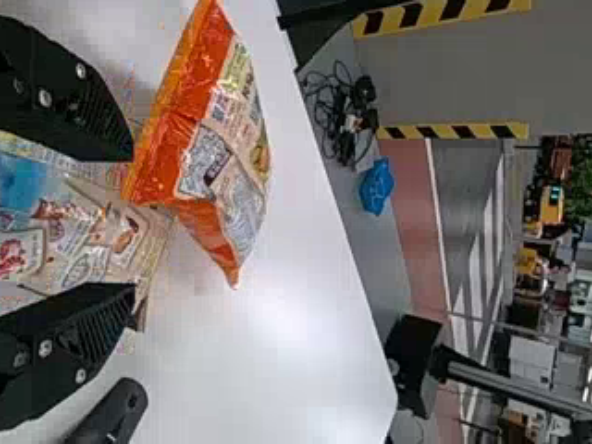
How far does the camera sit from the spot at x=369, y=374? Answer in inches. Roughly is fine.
I'd estimate 34 inches.

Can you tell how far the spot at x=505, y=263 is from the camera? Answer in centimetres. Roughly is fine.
The camera is 856 centimetres from the spot at x=505, y=263.

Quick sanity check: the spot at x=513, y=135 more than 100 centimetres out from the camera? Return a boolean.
true

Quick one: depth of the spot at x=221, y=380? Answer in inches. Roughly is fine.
It's about 19 inches away.

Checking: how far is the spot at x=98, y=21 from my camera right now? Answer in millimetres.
It's about 290 millimetres away.

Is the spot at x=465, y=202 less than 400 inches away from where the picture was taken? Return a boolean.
true

